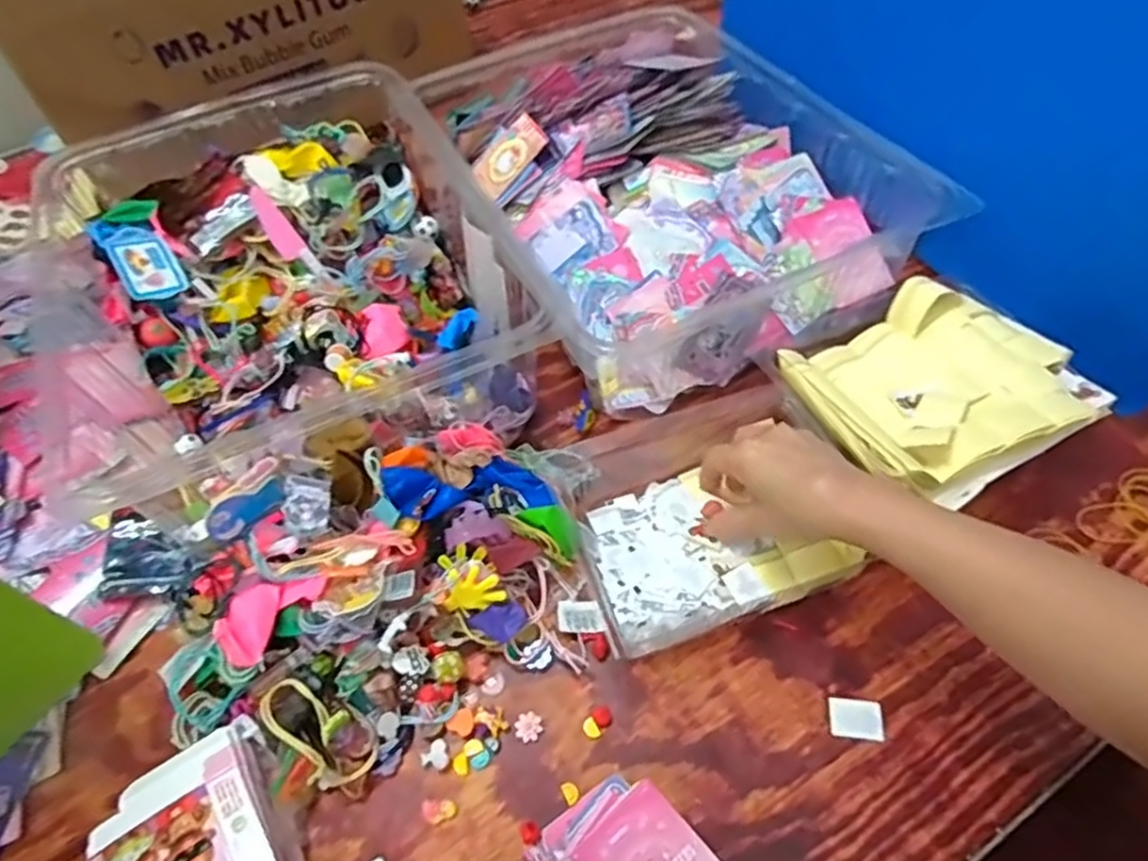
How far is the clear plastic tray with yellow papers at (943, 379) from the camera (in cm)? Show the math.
Opposite edges: (777, 355), (1112, 403)
Physical span ≈ 26.8 cm
Apparent span = √((1112 - 777)² + (403 - 355)²) = 338 px
Focal length ≈ 700 px
Distance from the camera = focal length × physical span / apparent span = 700 × 26.8 / 338 = 55.5 cm
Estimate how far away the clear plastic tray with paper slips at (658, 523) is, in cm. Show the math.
Opposite edges: (613, 645), (864, 551)
Physical span ≈ 20.3 cm
Apparent span = √((864 - 613)² + (645 - 551)²) = 268 px
Distance from the camera = focal length × physical span / apparent span = 700 × 20.3 / 268 = 53.0 cm
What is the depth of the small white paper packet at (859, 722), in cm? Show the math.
Opposite edges: (828, 716), (883, 723)
Physical span ≈ 3.6 cm
Apparent span = √((883 - 828)² + (723 - 716)²) = 55 px
Distance from the camera = focal length × physical span / apparent span = 700 × 3.6 / 55 = 45.8 cm
